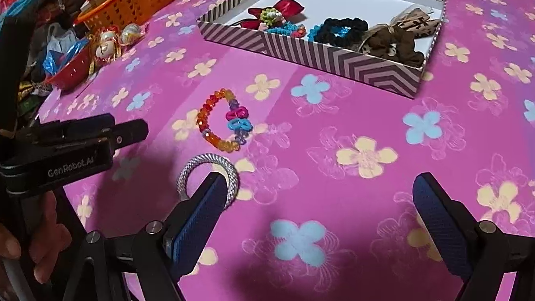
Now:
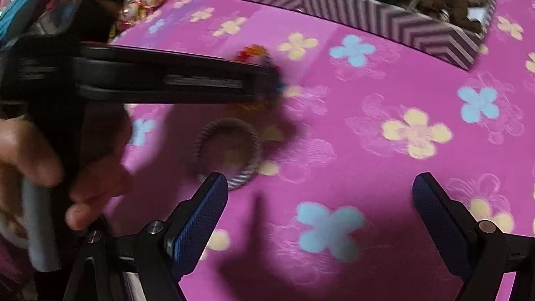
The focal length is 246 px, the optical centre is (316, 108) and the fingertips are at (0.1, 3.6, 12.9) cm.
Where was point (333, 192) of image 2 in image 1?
[299, 210]
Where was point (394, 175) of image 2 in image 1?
[348, 193]
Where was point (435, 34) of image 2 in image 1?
[380, 70]
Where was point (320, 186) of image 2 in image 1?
[288, 205]
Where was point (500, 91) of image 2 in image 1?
[444, 113]
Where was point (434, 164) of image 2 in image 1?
[381, 181]
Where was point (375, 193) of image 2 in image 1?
[334, 209]
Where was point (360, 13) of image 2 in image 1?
[315, 55]
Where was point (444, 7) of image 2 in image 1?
[393, 41]
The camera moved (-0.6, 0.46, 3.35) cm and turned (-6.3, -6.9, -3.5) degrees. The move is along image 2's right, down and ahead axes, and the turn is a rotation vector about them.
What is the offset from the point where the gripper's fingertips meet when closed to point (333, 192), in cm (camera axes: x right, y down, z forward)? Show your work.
Same point in image 1: (299, 210)
Lens distortion: too large to triangulate
Depth ≈ 13.8 cm
Right of the camera ≈ 1.0 cm
Down from the camera ≈ 4.9 cm
From the fingertips = (right, down, depth) − fingertips = (1.0, 4.9, 13.8) − (0.1, 3.6, 12.9) = (0.9, 1.3, 0.9) cm
Between the fingers? maybe
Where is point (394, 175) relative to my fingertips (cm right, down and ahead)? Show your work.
Same point in image 1: (348, 193)
Lens distortion: too large to triangulate
Depth ≈ 13.8 cm
Right of the camera ≈ 4.7 cm
Down from the camera ≈ 4.0 cm
From the fingertips = (right, down, depth) − fingertips = (4.7, 4.0, 13.8) − (0.1, 3.6, 12.9) = (4.6, 0.4, 0.9) cm
Between the fingers? maybe
